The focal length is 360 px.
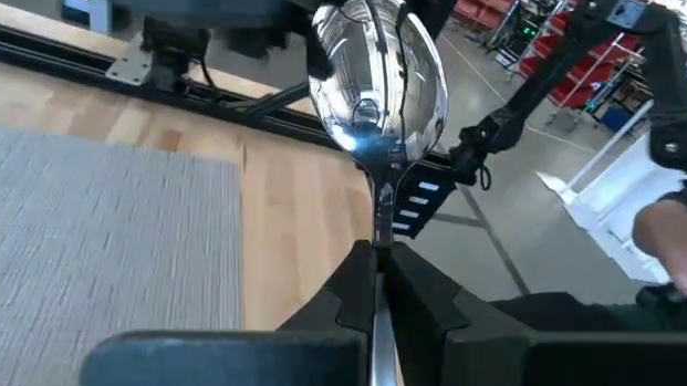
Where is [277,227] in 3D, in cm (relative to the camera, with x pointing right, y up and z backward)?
(-8.8, -4.6, -47.5)

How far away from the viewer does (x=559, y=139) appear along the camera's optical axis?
422.3cm

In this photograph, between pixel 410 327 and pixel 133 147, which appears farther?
pixel 133 147

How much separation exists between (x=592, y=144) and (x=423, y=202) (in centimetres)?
460.6

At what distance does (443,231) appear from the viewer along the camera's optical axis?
2.124 meters

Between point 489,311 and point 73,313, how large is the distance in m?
0.369

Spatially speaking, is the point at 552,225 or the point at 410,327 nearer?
the point at 410,327

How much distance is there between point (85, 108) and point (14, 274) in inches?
10.71

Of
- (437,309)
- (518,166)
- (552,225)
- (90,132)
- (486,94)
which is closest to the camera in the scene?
(437,309)

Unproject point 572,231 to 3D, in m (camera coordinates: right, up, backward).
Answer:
(1.817, -0.308, -2.801)

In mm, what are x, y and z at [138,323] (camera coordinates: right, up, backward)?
(-187, -119, -324)

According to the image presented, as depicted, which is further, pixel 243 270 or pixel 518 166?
pixel 518 166

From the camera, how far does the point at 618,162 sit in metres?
3.091

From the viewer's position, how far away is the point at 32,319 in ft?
0.972

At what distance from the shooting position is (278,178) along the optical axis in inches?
21.60

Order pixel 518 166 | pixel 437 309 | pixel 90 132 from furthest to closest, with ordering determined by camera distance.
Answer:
1. pixel 518 166
2. pixel 90 132
3. pixel 437 309

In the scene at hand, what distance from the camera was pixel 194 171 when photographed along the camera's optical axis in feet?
1.605

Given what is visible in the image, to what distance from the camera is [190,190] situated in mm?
463

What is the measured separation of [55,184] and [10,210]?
5.1cm

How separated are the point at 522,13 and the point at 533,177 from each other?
91.83 inches

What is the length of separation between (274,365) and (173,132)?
0.566 m

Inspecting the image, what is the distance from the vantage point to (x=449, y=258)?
6.444ft

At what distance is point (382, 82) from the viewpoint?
0.114 meters
